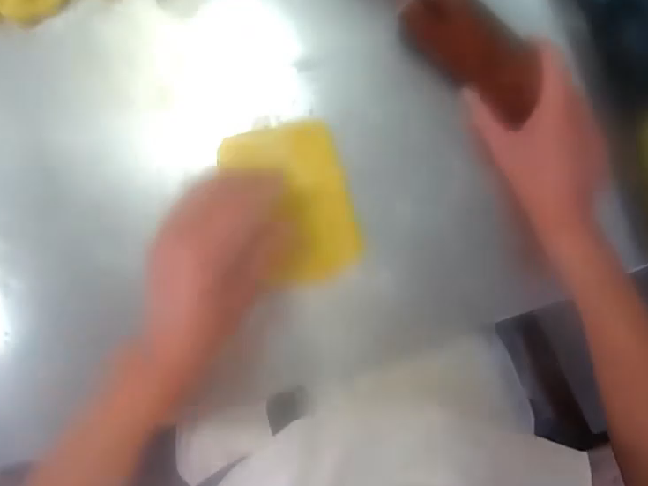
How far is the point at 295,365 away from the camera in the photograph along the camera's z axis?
0.468 m

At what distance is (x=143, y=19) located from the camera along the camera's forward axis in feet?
1.435

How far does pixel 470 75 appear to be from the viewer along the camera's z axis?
40.4cm

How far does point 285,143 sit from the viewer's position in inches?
17.32

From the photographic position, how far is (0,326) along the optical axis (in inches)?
18.86

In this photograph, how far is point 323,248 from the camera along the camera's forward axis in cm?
46.2

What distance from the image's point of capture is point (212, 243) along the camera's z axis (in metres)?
0.334

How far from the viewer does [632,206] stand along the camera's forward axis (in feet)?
1.489

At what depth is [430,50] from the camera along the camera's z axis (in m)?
0.408
